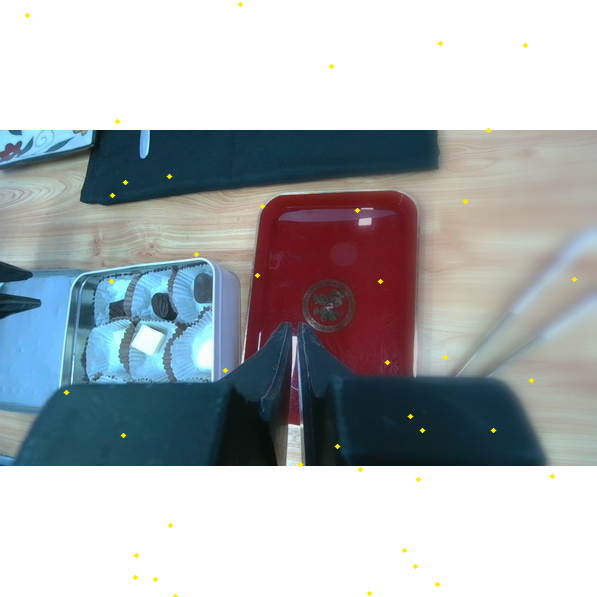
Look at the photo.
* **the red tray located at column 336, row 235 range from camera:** 0.326 m.
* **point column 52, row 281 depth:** 0.421 m.
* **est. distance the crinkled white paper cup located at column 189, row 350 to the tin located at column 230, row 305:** 0.065 m.
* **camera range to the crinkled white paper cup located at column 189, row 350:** 0.319 m.
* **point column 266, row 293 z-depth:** 0.334 m.
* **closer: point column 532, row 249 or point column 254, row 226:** Point column 532, row 249.
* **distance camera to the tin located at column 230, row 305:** 0.319 m.
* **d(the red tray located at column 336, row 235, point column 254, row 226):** 0.100 m.
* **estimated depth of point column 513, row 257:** 0.281 m.
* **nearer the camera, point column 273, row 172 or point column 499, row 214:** Point column 499, row 214.
